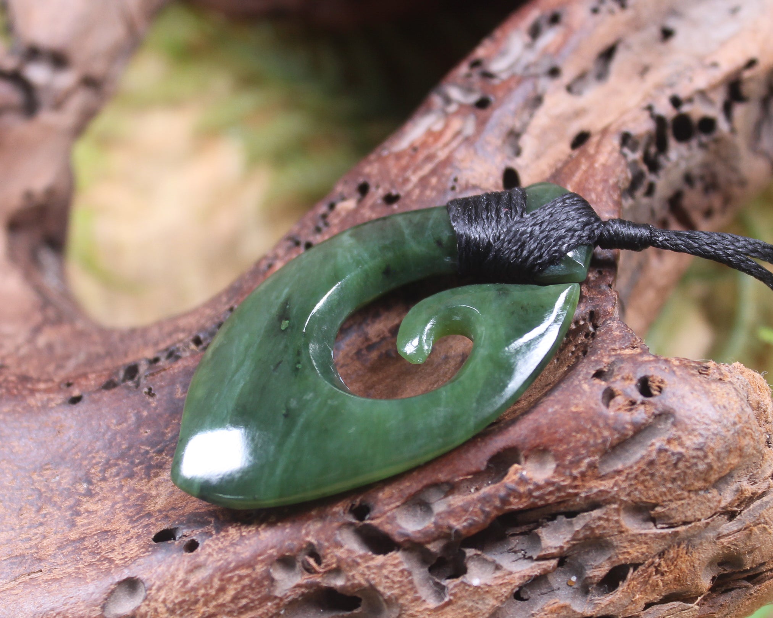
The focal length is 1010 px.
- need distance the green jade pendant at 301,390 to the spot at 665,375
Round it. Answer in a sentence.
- Between the green jade pendant at 301,390 and the spot at 665,375, the distance is 4 cm.
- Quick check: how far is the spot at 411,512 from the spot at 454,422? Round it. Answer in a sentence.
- The segment joining the spot at 411,512 and the spot at 454,422 has a length of 1 cm.
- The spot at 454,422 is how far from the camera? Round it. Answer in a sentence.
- The range from the camera to the spot at 454,422 is 10 cm.
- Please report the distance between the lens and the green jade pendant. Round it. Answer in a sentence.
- Along the camera's viewing axis, the green jade pendant is 10 cm out.
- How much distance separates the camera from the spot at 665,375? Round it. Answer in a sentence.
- The spot at 665,375 is at a depth of 10 cm.
